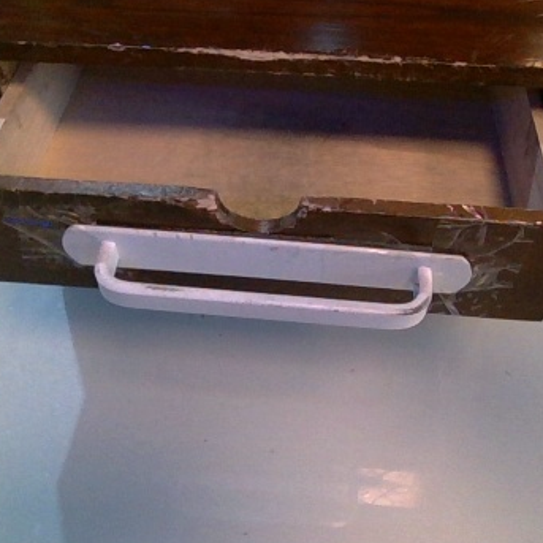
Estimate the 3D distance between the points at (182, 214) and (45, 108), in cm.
17.1
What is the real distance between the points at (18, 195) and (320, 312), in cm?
16.2
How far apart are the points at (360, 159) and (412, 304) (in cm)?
15.0
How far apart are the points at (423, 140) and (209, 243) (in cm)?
18.1
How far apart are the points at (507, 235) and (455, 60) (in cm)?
11.2
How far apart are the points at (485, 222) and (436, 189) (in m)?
0.113
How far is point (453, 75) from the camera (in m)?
0.351
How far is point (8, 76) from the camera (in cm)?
37.7
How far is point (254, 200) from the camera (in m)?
0.389
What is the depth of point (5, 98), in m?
0.371
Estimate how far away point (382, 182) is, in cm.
40.5
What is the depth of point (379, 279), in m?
0.329
